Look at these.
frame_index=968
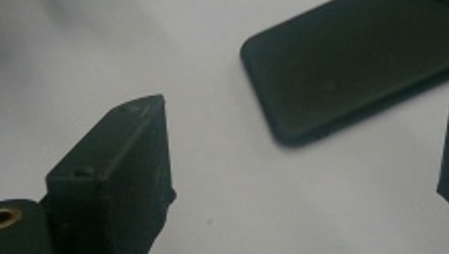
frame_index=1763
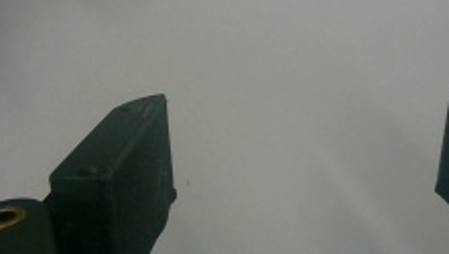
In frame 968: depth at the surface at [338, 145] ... 217 mm
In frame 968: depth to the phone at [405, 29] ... 226 mm
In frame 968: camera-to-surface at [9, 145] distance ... 298 mm
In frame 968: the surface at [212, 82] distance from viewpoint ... 266 mm
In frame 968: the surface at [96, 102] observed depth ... 291 mm
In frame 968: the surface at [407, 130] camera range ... 207 mm
